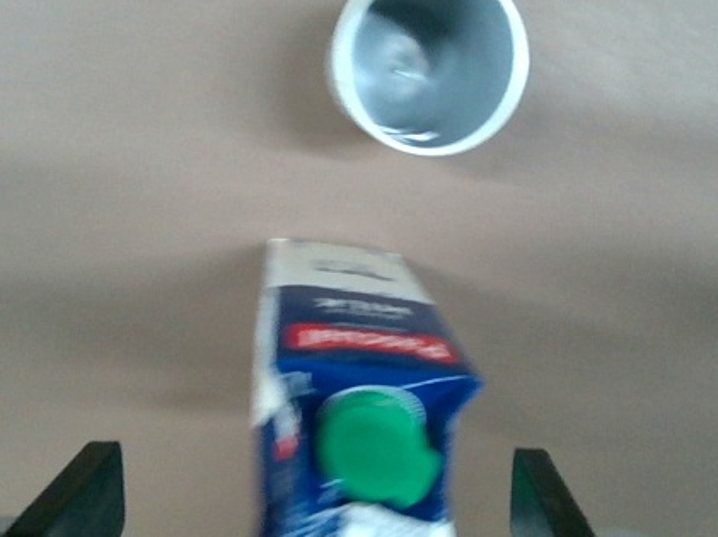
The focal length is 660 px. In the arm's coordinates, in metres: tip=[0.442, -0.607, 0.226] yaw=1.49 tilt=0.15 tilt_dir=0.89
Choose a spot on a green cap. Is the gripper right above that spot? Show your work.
Green cap: at (376, 449)
Where the gripper would land: (307, 385)
Gap right in the image ≈ 0.022 m
Gap up in the image ≈ -0.020 m
Image right, in the arm's axes = (cos(yaw), sin(yaw)) = (cos(1.49), sin(1.49)) = (0.081, 0.997)
Image up, in the arm's axes = (-sin(yaw), cos(yaw)) = (-0.997, 0.081)
Move = gap right × image right + gap up × image up = 0.022 × (0.081, 0.997) + (-0.020) × (-0.997, 0.081) = (0.022, 0.020) m
Target = tip + move = (0.442, -0.607) + (0.022, 0.020) = (0.464, -0.587) m
Length of the move = √(0.022² + 0.020²) = 0.030 m
Lined up (within 0.02 m)? 0.030 ≥ 0.02, so no
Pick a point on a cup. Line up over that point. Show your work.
Cup: at (428, 57)
Where the gripper would land: (307, 385)
Gap right in the image ≈ 0.080 m
Gap up in the image ≈ 0.124 m
Image right, in the arm's axes = (cos(yaw), sin(yaw)) = (cos(1.49), sin(1.49)) = (0.081, 0.997)
Image up, in the arm's axes = (-sin(yaw), cos(yaw)) = (-0.997, 0.081)
Move = gap right × image right + gap up × image up = 0.080 × (0.081, 0.997) + 0.124 × (-0.997, 0.081) = (-0.117, 0.090) m
Target = tip + move = (0.442, -0.607) + (-0.117, 0.090) = (0.325, -0.517) m
Length of the move = √((-0.117)² + 0.090²) = 0.148 m
Lined up already (within 0.02 m)? 0.148 ≥ 0.02, so no
